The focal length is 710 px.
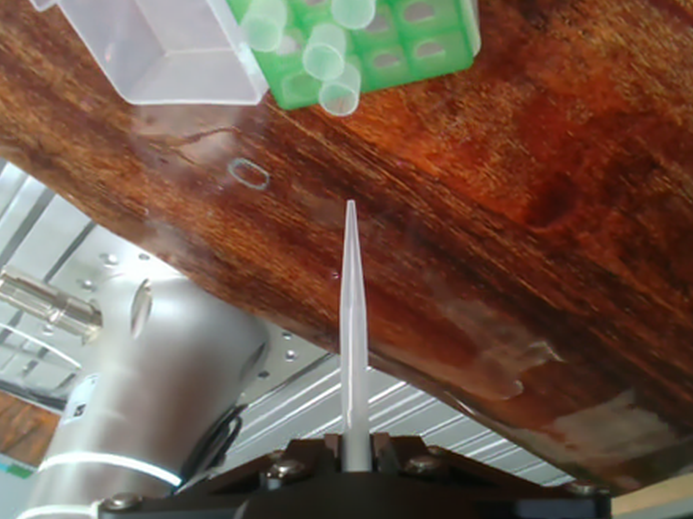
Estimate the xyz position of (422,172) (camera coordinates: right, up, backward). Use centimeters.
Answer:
(5.2, 6.0, -49.0)

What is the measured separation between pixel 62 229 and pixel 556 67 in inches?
15.60

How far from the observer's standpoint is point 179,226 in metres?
0.557

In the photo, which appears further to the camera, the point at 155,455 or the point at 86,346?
the point at 86,346

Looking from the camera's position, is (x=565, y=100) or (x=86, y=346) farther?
(x=86, y=346)

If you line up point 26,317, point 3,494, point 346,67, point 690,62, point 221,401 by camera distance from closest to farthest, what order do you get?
point 346,67 → point 690,62 → point 221,401 → point 26,317 → point 3,494

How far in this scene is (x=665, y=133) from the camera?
1.447 feet

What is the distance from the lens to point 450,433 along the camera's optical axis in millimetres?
753

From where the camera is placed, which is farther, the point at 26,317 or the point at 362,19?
the point at 26,317

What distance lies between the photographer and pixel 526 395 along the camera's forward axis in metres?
0.681

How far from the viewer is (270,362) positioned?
2.221ft

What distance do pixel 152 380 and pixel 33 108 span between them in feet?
0.704

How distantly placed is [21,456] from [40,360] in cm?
47.1

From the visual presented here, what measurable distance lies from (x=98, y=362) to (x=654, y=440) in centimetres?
53.5

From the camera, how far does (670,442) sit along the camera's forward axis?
2.343ft

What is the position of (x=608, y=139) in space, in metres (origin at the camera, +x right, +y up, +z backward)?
(0.167, 0.076, -0.450)

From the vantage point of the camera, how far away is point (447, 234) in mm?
532

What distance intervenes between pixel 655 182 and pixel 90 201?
40.7cm

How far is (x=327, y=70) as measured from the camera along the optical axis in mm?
261

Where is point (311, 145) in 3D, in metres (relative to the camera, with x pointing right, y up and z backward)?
(-0.024, 0.077, -0.484)

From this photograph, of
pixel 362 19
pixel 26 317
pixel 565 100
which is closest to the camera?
pixel 362 19

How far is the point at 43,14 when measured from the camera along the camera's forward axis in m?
0.434

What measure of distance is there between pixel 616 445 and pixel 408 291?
317mm
